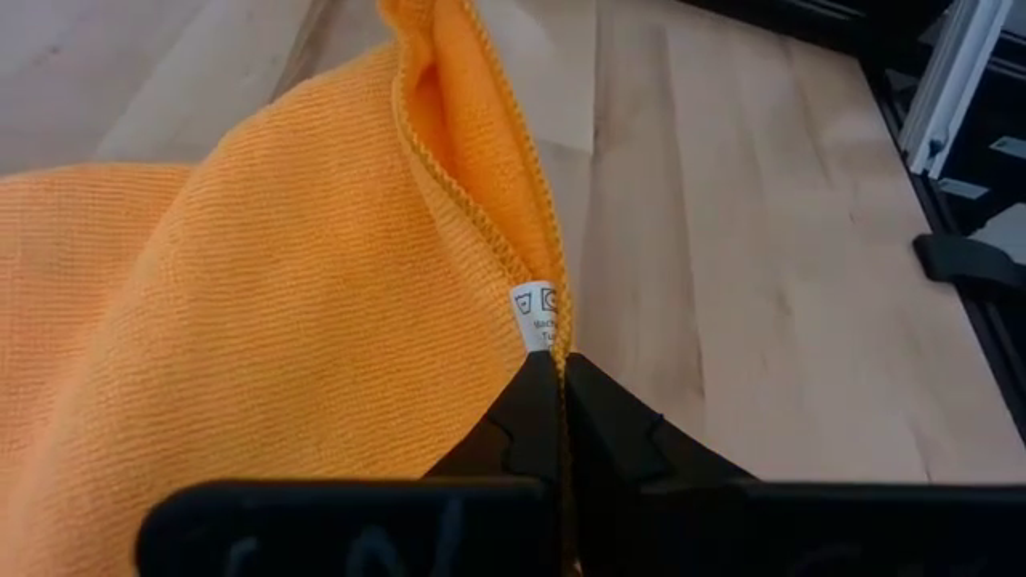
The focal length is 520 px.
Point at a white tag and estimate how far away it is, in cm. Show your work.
Location: (533, 295)
Edges: (529, 282), (545, 347)
Apparent size = √((545 − 529)² + (347 − 282)²) = 67 px
True size ≈ 1.4 cm
Depth = focal length × true size / apparent size = 520 × 1.4 / 67 = 10.9 cm
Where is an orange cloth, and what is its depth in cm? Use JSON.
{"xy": [258, 322], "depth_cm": 14.1}
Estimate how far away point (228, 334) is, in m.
0.137
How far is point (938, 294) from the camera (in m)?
0.264
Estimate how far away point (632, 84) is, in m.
0.290
